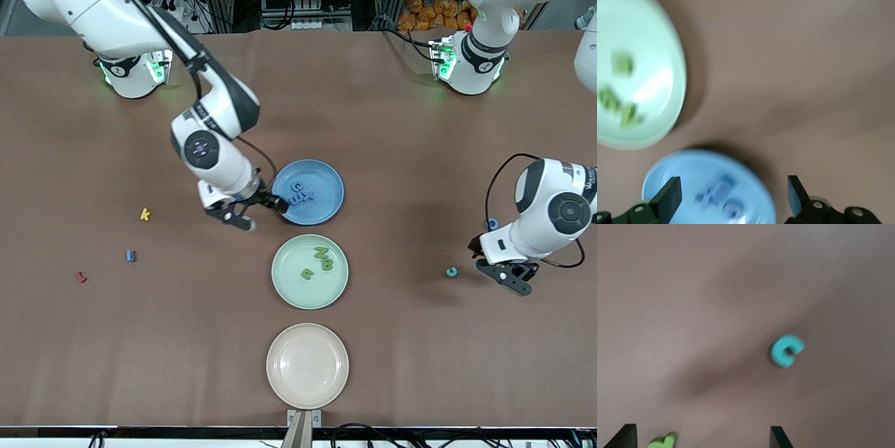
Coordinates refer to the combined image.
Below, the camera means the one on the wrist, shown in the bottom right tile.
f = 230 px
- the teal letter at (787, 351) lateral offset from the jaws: Right: 7 cm.
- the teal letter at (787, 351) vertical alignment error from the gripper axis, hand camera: Up: 6 cm.
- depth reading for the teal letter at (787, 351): 20 cm.
